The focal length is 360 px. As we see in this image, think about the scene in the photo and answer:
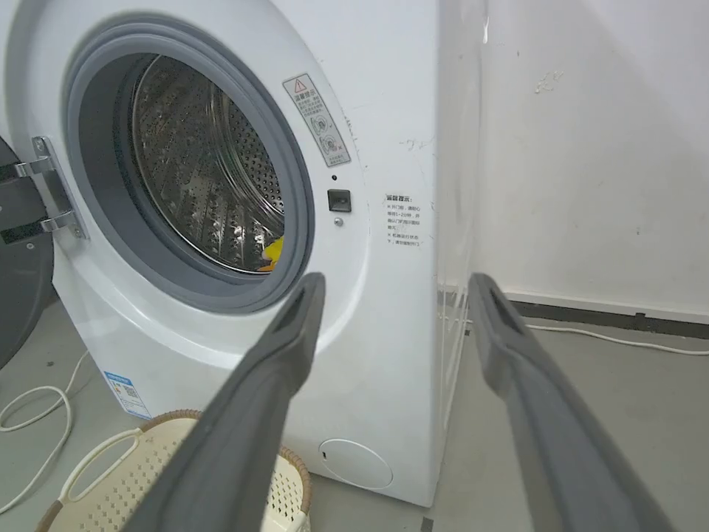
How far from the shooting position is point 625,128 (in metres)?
0.64

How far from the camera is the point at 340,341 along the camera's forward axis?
1.350 ft

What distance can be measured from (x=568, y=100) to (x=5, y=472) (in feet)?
4.20

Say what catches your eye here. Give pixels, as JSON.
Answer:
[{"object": "looped cord", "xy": [26, 413]}]

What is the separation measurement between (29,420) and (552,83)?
4.218 ft

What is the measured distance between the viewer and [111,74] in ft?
1.35

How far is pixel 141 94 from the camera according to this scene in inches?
19.22

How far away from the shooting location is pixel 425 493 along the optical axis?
0.51 metres

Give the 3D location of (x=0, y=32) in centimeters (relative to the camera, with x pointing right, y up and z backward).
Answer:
(-38.6, 25.4, -39.7)

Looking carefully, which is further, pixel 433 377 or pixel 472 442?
pixel 472 442

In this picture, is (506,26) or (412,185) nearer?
(412,185)

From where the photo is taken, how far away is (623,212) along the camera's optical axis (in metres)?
0.70

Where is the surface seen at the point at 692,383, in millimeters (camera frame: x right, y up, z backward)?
(682, -238, -656)

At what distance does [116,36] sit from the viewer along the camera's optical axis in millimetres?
363

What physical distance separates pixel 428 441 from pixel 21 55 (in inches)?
25.87

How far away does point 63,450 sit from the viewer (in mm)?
726

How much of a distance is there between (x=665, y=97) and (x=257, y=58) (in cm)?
71.3

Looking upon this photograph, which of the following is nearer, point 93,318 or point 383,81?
point 383,81
